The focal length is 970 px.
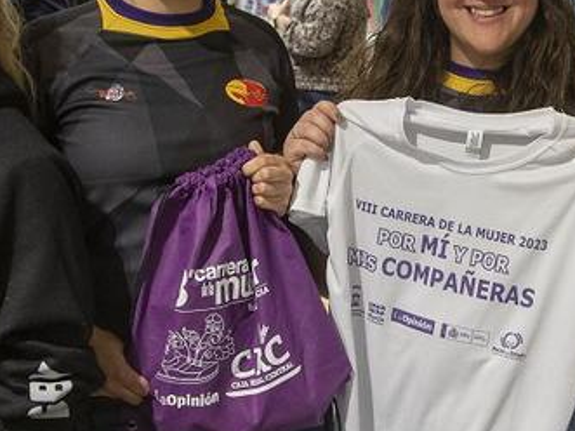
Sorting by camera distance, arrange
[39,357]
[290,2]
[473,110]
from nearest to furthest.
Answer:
[39,357], [473,110], [290,2]

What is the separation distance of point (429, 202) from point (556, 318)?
0.27m

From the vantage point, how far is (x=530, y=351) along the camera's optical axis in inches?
59.1

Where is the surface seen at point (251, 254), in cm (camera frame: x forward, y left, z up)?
(153, 5, -6)

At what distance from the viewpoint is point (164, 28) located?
1.63 meters

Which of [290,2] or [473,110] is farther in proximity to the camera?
[290,2]

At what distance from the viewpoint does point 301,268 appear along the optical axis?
1.53 meters

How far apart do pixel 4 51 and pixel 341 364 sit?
707 millimetres

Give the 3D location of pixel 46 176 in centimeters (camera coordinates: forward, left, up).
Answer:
(141, 33, 6)

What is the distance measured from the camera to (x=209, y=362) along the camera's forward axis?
1.49 metres

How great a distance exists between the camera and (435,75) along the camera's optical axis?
1674mm

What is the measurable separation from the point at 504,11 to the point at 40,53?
2.51 feet

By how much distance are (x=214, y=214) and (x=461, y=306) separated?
0.41 metres

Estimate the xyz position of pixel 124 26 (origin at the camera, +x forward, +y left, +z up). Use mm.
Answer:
(1628, 266, 312)

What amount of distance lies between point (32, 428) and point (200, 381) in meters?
0.23

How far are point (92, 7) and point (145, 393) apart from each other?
2.14ft

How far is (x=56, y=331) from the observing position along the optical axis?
4.56 ft

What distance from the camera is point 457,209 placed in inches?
61.0

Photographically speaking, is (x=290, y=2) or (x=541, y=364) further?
(x=290, y=2)

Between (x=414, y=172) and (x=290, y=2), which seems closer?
(x=414, y=172)

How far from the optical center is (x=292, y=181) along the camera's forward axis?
157cm

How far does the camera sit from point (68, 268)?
55.4 inches

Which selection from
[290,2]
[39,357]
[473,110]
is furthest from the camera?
[290,2]
